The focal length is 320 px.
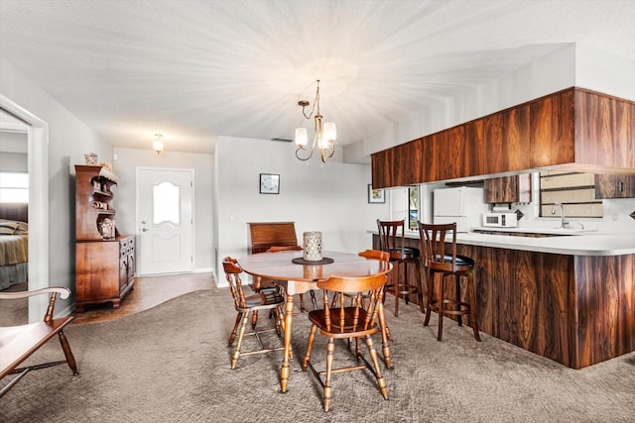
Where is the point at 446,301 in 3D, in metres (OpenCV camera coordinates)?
(1.18, 0.82, 2.87)

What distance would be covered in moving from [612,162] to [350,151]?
3655 mm

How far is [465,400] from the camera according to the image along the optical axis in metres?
1.90

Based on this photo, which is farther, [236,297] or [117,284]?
[117,284]

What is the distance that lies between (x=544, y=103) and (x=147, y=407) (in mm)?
3640

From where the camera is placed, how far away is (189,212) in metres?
6.14

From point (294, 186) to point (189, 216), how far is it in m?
2.25

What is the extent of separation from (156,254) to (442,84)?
552 cm

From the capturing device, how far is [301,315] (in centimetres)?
349

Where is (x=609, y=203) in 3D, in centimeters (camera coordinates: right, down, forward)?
(388, -11, 419)

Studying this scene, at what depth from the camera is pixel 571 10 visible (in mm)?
1938

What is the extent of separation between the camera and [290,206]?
547cm

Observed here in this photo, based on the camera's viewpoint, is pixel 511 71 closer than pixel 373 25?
No

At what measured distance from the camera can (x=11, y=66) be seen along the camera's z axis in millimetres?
2607

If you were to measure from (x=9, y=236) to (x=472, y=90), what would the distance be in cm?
695

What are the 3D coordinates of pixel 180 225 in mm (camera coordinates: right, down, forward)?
(-2657, 269, 6094)

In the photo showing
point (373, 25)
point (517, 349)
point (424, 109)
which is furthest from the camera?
point (424, 109)

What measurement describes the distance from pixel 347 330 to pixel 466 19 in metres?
2.11

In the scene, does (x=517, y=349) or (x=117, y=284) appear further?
(x=117, y=284)

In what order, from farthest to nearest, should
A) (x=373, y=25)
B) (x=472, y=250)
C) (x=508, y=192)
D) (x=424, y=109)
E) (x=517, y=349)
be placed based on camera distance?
(x=508, y=192), (x=424, y=109), (x=472, y=250), (x=517, y=349), (x=373, y=25)

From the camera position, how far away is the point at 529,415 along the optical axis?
1.76m

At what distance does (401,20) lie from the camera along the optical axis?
2021mm

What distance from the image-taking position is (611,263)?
2455 millimetres
